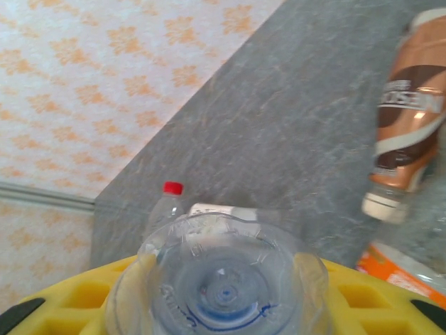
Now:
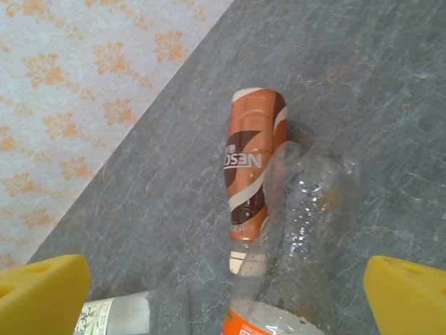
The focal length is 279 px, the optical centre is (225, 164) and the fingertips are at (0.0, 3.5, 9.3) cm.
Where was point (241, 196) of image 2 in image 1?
[400, 141]
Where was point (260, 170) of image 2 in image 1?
[435, 115]
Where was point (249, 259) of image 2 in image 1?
[401, 207]
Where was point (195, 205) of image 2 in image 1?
[320, 136]
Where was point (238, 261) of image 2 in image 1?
[378, 205]
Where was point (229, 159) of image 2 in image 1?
[395, 97]
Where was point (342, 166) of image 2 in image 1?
out of view
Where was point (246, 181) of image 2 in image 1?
[412, 125]
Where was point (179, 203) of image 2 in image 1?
[300, 130]
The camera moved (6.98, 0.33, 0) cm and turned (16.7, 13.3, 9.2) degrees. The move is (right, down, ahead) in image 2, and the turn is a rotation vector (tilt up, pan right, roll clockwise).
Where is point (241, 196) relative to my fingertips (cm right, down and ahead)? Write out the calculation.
In image 1: (400, 141)
Lens distortion: small
Without the rotation = (400, 141) rotated by (-16.7, -13.3, -9.2) degrees = (322, 201)
Parallax in x = 322 - 241 = 81 px
Pixels from centre = 322 - 225 = 97 px
Depth = (focal length * move right - pixels from centre * move ahead) / parallax = (279 * 6.98 - 97 * 0) / 81 = (1947.42 - 0) / 81 = 1947.42 / 81 = 24.0 cm
Right of the camera = (x - centre x) * depth / focal length = (241 - 225) * 24.0 / 279 = 1.4 cm
Down from the camera = (y - centre y) * depth / focal length = (196 - 164) * 24.0 / 279 = 2.8 cm
Offset = (right, down, depth) - fingertips = (1.4, 2.8, 24.0) - (0.0, 3.5, 9.3) = (1.4, -0.7, 14.7) cm
Between the fingers? no
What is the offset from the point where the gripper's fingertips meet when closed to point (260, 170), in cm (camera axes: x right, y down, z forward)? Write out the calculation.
In image 1: (435, 115)
Lens distortion: small
Without the rotation = (435, 115) rotated by (-16.7, -13.3, -9.2) degrees = (342, 174)
Parallax in x = 342 - 260 = 82 px
Pixels from centre = 342 - 225 = 117 px
Depth = (focal length * move right - pixels from centre * move ahead) / parallax = (279 * 6.98 - 117 * 0) / 82 = (1947.42 - 0) / 82 = 1947.42 / 82 = 23.7 cm
Right of the camera = (x - centre x) * depth / focal length = (260 - 225) * 23.7 / 279 = 3.0 cm
Down from the camera = (y - centre y) * depth / focal length = (170 - 164) * 23.7 / 279 = 0.5 cm
Offset = (right, down, depth) - fingertips = (3.0, 0.5, 23.7) - (0.0, 3.5, 9.3) = (3.0, -3.0, 14.4) cm
Between the fingers? no
